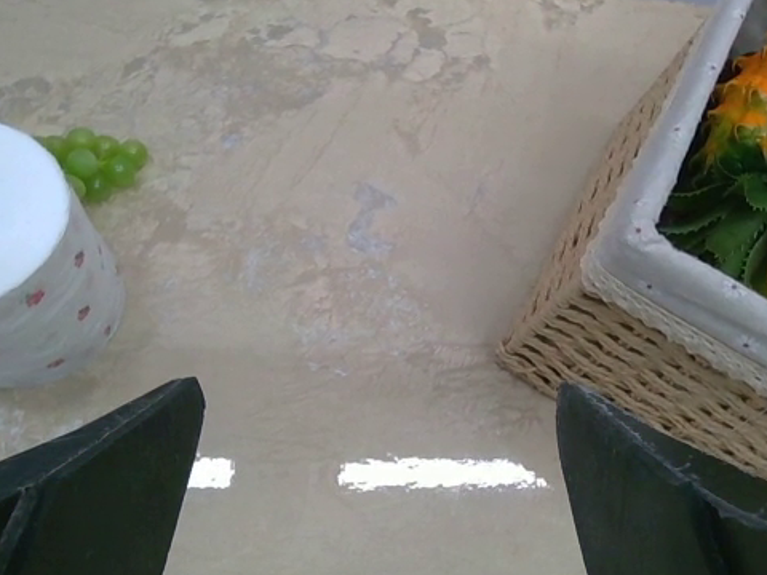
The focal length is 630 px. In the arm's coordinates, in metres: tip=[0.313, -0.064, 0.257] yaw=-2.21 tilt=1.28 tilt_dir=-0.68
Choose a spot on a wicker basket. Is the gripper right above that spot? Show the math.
Wicker basket: pixel (569, 336)
Where the gripper would land: (331, 508)
Gap right in the image ≈ 0.123 m
Gap up in the image ≈ 0.085 m
Image right, in the arm's axes = (cos(yaw), sin(yaw)) = (cos(-2.21), sin(-2.21)) = (-0.597, -0.803)
Image up, in the arm's axes = (-sin(yaw), cos(yaw)) = (0.803, -0.597)
Move = gap right × image right + gap up × image up = 0.123 × (-0.597, -0.803) + 0.085 × (0.803, -0.597) = (-0.005, -0.150) m
Goal = tip + move = (0.313, -0.064) + (-0.005, -0.150) = (0.308, -0.214) m
Distance to move = √((-0.005)² + (-0.150)²) = 0.150 m
Lined up (within 0.02 m)? 0.150 ≥ 0.02, so no
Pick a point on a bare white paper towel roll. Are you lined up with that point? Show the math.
Bare white paper towel roll: pixel (5, 281)
Where the gripper would land: (331, 508)
Gap right in the image ≈ -0.154 m
Gap up in the image ≈ 0.080 m
Image right, in the arm's axes = (cos(yaw), sin(yaw)) = (cos(-2.21), sin(-2.21)) = (-0.597, -0.803)
Image up, in the arm's axes = (-sin(yaw), cos(yaw)) = (0.803, -0.597)
Move = gap right × image right + gap up × image up = -0.154 × (-0.597, -0.803) + 0.080 × (0.803, -0.597) = (0.156, 0.076) m
Goal = tip + move = (0.313, -0.064) + (0.156, 0.076) = (0.469, 0.012) m
Distance to move = √(0.156² + 0.076²) = 0.174 m
Lined up (within 0.02 m)? 0.174 ≥ 0.02, so no
